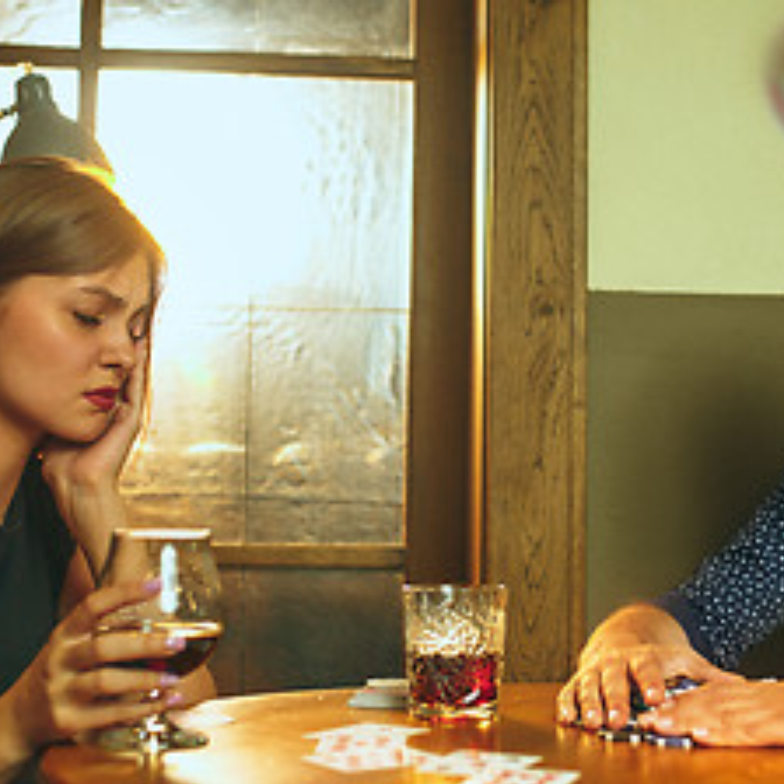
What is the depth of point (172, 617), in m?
1.19
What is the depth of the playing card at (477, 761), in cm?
117.8
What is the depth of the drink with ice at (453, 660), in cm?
141.0
